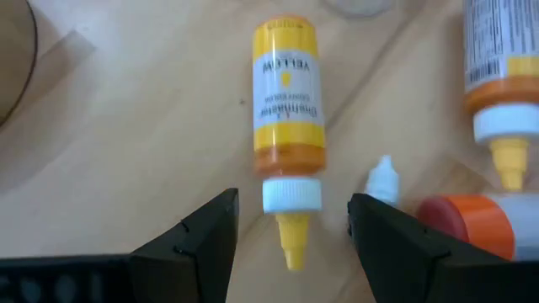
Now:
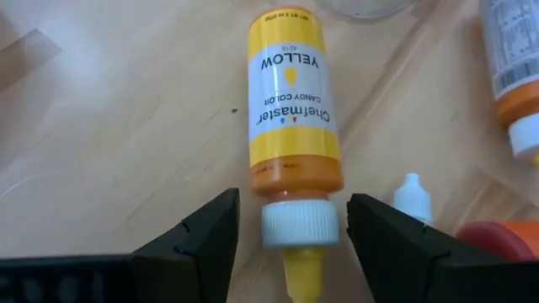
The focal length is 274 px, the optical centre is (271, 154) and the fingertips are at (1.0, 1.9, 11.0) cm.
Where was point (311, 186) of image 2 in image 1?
[301, 167]
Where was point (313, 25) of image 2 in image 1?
[307, 32]
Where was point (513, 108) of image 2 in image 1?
[476, 102]
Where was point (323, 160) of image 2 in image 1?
[310, 147]
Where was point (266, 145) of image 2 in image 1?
[266, 135]
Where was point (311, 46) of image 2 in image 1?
[304, 52]
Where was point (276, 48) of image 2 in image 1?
[275, 54]
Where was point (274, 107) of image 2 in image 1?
[273, 104]
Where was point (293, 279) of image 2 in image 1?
[285, 234]
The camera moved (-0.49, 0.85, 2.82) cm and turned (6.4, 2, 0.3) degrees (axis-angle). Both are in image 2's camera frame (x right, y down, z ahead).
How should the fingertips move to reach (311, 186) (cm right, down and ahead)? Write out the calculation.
In image 1: (301, 167)
Lens distortion: small
With the camera's turn undone = (301, 167) rotated by (-6.4, -2, -0.3) degrees = (292, 198)
Disparity in x = 292 - 311 = -19 px
Pixels from centre = 292 - 271 = 21 px
Depth = (focal length × move right - pixels from centre × move ahead) / disparity = (274 × (-0.49) - 21 × 2.82) / (-19) = (-134.26 - 59.22) / (-19) = -193.48 / (-19) = 10.2 cm
Right of the camera = (x - centre x) × depth / focal length = (311 - 271) × 10.2 / 274 = 1.5 cm
Down from the camera = (y - centre y) × depth / focal length = (186 - 154) × 10.2 / 274 = 1.2 cm
Offset = (right, down, depth) - fingertips = (1.5, 1.2, 10.2) - (1.0, 1.9, 11.0) = (0.5, -0.7, -0.8) cm
Between the fingers? yes
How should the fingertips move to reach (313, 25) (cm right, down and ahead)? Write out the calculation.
In image 1: (307, 32)
Lens distortion: small
With the camera's turn undone = (307, 32) rotated by (-6.4, -2, -0.3) degrees = (295, 67)
Disparity in y = 67 - 25 = 42 px
Pixels from centre = 67 - 154 = -87 px
Depth = (focal length × move down - pixels from centre × move ahead) / disparity = (274 × 0.85 - (-87) × 2.82) / 42 = (232.9 - (-245.34)) / 42 = 478.24 / 42 = 11.4 cm
Right of the camera = (x - centre x) × depth / focal length = (313 - 271) × 11.4 / 274 = 1.7 cm
Down from the camera = (y - centre y) × depth / focal length = (25 - 154) × 11.4 / 274 = -5.4 cm
Offset = (right, down, depth) - fingertips = (1.7, -5.4, 11.4) - (1.0, 1.9, 11.0) = (0.7, -7.3, 0.4) cm
Between the fingers? no
